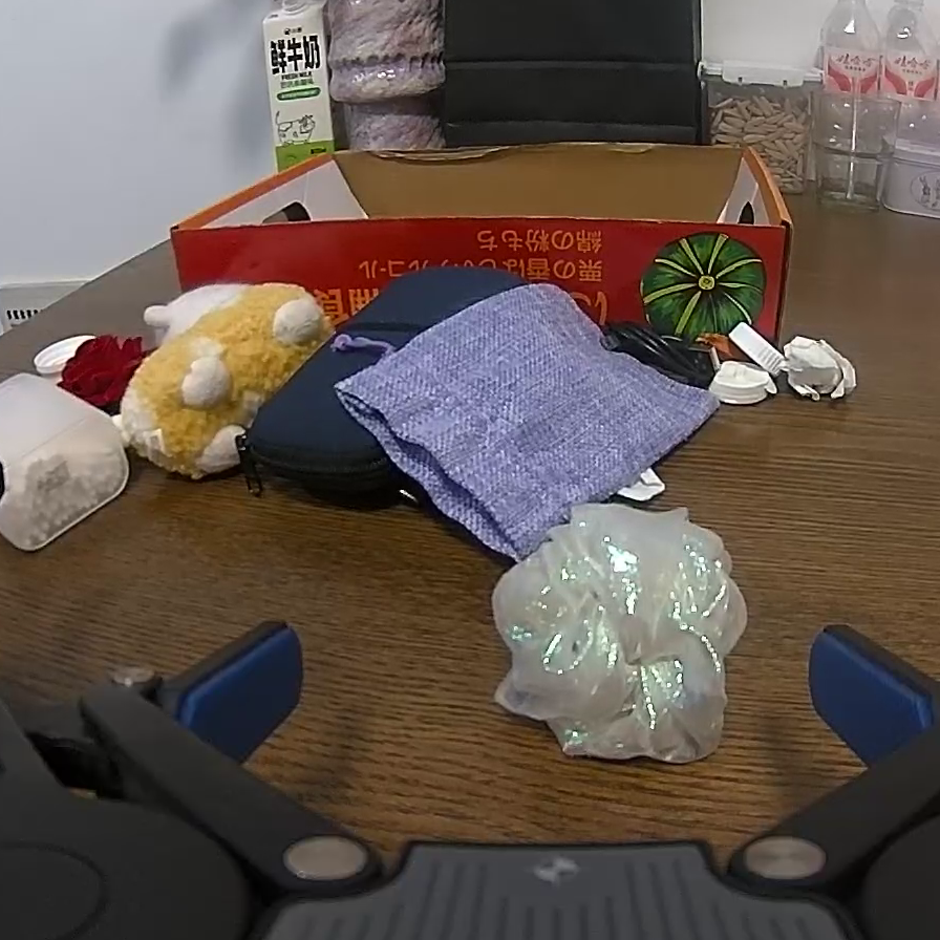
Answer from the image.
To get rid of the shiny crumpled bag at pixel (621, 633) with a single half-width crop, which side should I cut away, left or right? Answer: Right
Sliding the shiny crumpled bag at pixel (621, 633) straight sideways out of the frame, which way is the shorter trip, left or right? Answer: Right
